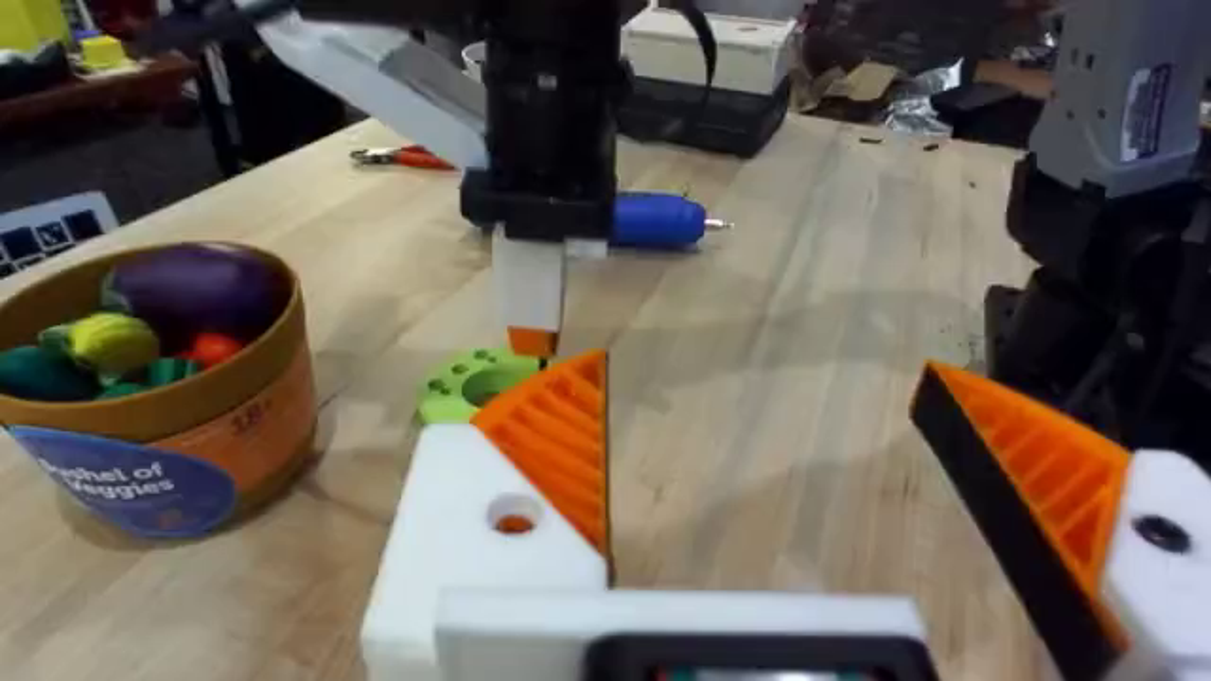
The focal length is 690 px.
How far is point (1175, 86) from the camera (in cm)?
33.0
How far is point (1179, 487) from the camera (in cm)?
15.0
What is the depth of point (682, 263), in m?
0.582
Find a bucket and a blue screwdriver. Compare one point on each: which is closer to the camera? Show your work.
Bucket: at (209, 454), depth ~ 30.8 cm
Blue screwdriver: at (651, 220), depth ~ 57.2 cm
Depths: 30.8 < 57.2
Closer: bucket
